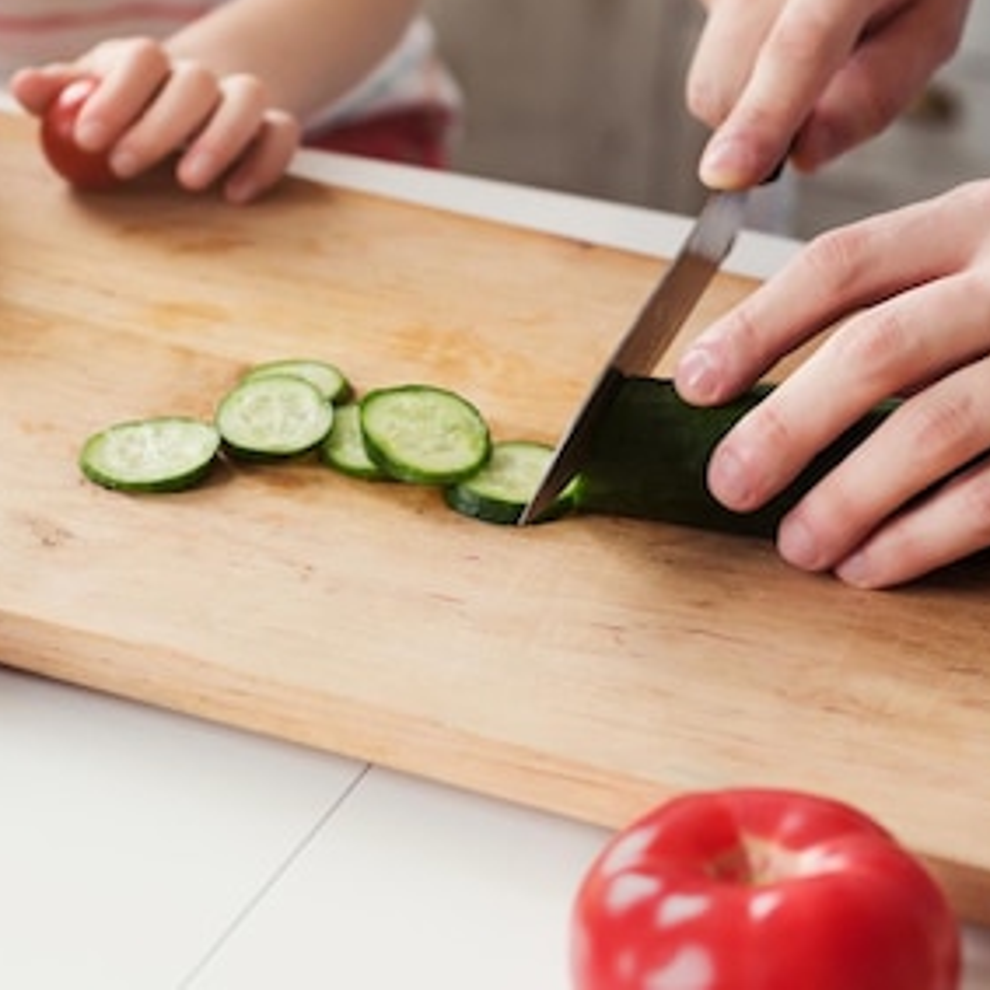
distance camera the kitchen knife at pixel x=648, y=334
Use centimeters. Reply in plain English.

From the lens, the kitchen knife at pixel x=648, y=334 is about 103.9 centimeters away.

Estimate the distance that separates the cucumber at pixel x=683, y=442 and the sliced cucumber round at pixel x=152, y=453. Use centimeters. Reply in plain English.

From the cucumber at pixel x=683, y=442 to the sliced cucumber round at pixel x=152, y=453 it is 14.7 centimeters.

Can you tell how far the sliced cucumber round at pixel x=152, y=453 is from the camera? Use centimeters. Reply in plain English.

The distance between the lens and the sliced cucumber round at pixel x=152, y=453 is 101.3 centimeters.

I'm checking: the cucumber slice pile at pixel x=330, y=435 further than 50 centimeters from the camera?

Yes

